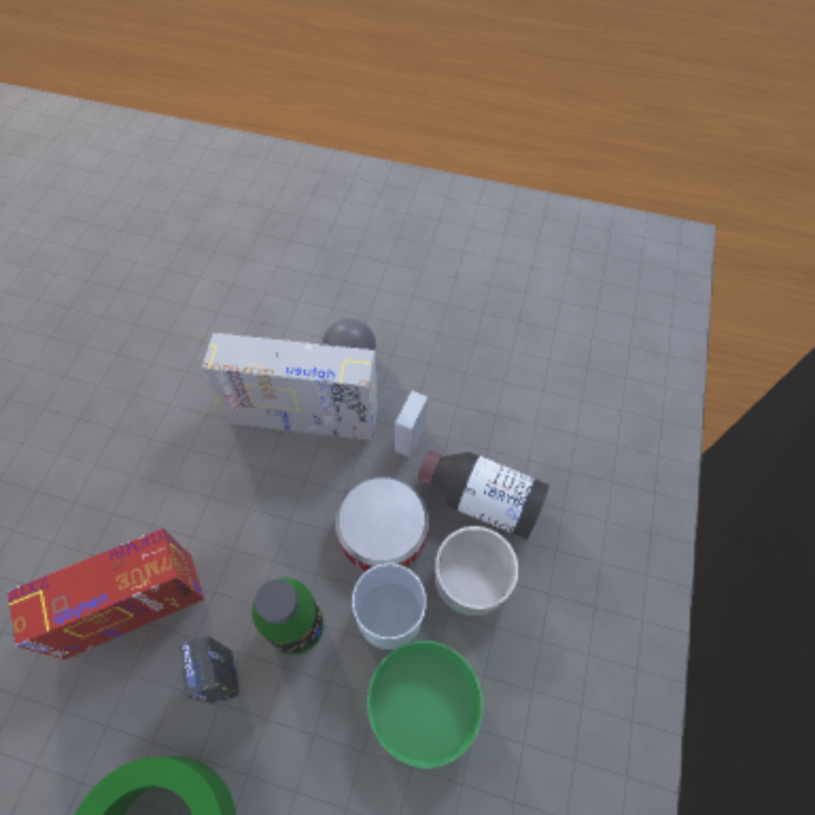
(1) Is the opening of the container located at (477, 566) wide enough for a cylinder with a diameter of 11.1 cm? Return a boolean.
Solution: false
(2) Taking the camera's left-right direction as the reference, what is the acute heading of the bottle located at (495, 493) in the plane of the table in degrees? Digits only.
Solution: 24
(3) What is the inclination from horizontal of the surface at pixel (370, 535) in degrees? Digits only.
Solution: 0
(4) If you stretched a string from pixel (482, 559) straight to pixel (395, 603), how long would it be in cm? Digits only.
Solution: 9.0
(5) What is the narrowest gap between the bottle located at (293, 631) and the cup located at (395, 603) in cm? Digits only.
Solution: 2.9
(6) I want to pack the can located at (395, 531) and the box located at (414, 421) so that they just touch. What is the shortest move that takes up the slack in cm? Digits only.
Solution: 3.7
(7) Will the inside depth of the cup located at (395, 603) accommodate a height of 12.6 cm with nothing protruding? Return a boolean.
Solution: false
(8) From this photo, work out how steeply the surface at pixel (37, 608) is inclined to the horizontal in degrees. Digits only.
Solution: 0
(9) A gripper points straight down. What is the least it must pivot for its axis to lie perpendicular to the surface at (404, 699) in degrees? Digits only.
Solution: 0
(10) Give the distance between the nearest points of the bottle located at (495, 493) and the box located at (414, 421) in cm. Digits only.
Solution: 1.9
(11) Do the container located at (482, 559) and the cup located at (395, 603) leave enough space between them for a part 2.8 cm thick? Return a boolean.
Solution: false
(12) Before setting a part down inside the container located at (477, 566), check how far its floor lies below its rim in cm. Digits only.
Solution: 3.5
